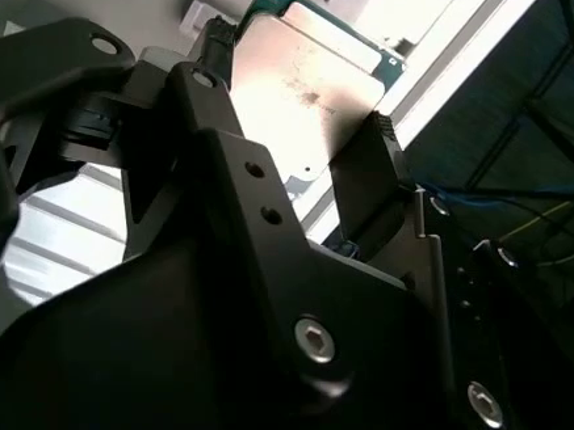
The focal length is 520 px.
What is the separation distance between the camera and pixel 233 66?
14.1 cm

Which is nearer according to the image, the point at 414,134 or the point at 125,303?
the point at 125,303

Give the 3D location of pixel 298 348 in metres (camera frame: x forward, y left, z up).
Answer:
(0.066, -0.001, -0.016)

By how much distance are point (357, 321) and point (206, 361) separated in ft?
0.10

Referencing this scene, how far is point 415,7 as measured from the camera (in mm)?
264

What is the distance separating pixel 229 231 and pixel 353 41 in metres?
0.08

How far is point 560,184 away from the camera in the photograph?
135.0 centimetres

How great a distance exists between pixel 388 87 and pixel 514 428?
0.10 m

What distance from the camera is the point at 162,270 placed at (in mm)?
75

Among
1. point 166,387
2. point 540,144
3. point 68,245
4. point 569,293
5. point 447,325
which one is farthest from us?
point 569,293

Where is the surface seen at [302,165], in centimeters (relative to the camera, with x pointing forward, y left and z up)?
(16.3, -0.5, 1.5)

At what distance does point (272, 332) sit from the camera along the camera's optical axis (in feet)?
0.21

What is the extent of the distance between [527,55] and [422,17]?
102.0 centimetres

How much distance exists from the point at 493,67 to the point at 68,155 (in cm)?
121.1

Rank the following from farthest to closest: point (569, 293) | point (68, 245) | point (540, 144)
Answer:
point (569, 293), point (540, 144), point (68, 245)

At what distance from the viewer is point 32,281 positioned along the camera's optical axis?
0.36m

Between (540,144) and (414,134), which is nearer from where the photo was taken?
(414,134)

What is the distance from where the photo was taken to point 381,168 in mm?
144

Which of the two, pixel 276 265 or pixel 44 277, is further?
pixel 44 277

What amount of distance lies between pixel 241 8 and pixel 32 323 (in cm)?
22.1

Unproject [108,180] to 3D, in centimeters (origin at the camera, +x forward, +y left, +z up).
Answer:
(31.5, 11.0, 2.2)

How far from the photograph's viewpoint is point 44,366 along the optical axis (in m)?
0.06

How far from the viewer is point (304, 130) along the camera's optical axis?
15.5 cm
